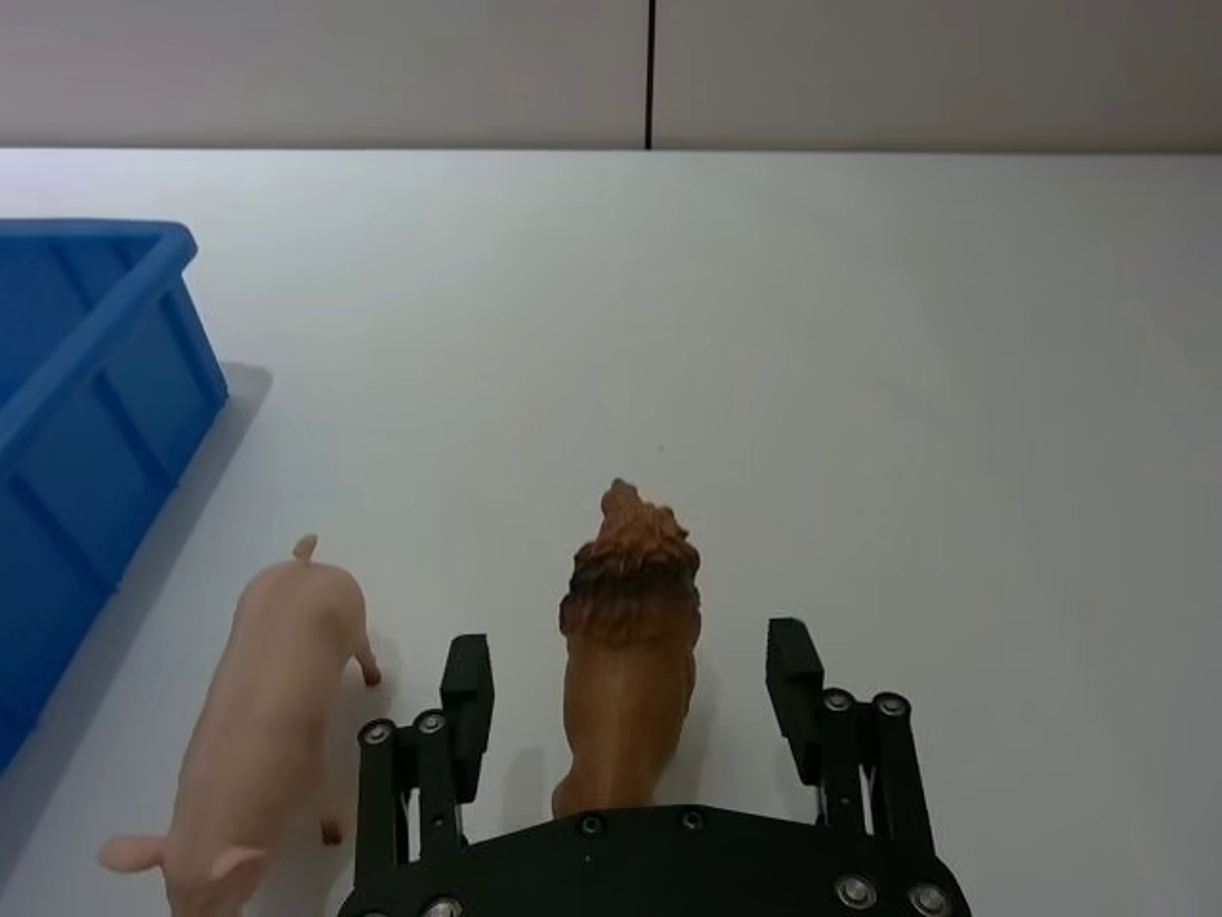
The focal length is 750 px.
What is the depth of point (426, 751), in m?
0.144
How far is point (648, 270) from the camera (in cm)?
39.2
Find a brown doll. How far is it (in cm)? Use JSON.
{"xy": [629, 669], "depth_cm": 15.8}
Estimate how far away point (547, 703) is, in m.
0.222
